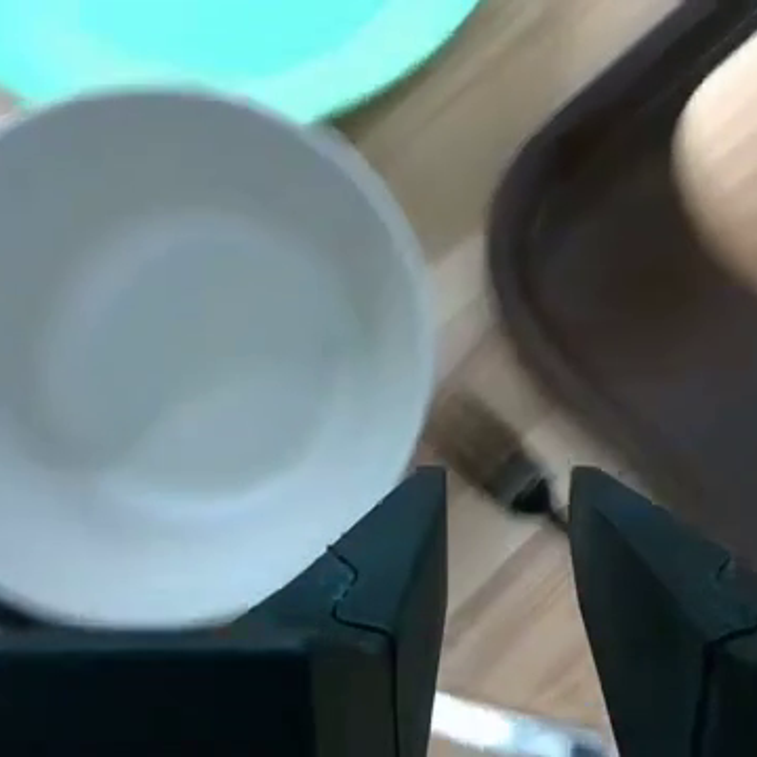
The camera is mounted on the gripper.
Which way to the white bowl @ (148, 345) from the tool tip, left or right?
Left

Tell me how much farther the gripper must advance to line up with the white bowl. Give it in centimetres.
15.9 centimetres

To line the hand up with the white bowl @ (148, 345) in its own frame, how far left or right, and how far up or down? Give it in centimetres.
Left by 13.1 centimetres, then down by 2.2 centimetres

